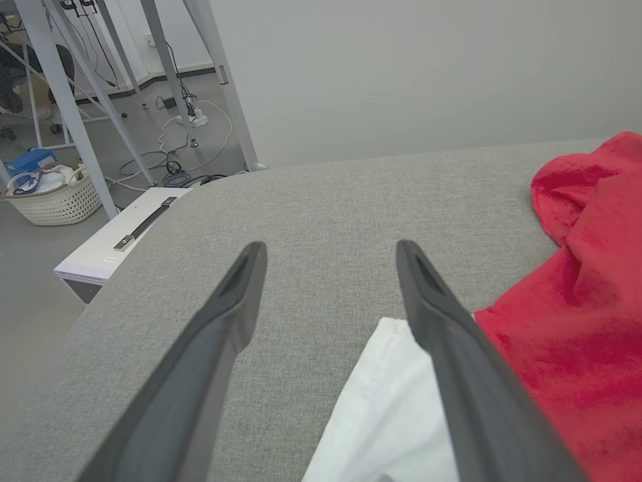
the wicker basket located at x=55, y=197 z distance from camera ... 43.1 in
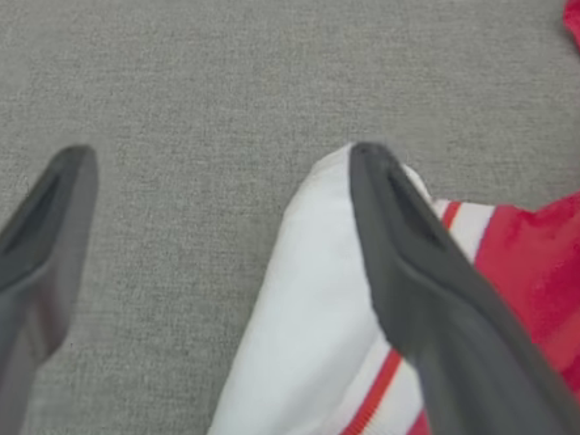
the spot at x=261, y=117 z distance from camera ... 10.2 in
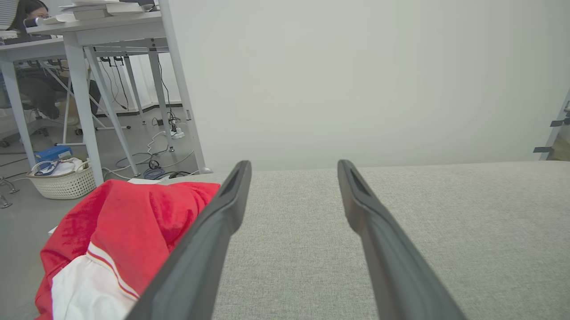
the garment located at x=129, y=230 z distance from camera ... 9.0 in
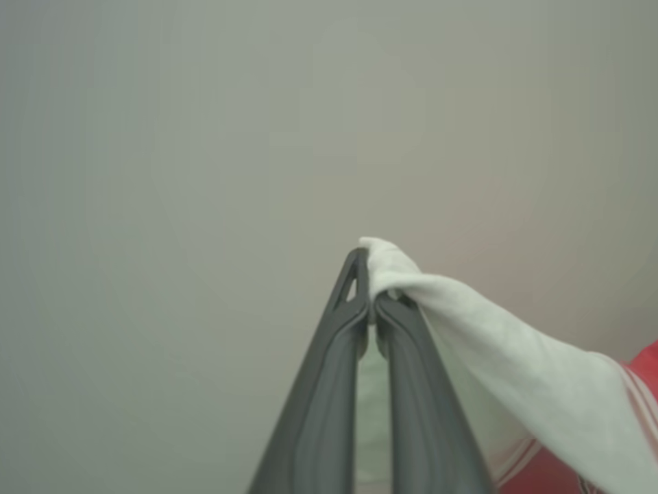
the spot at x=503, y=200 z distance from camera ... 12.5 in
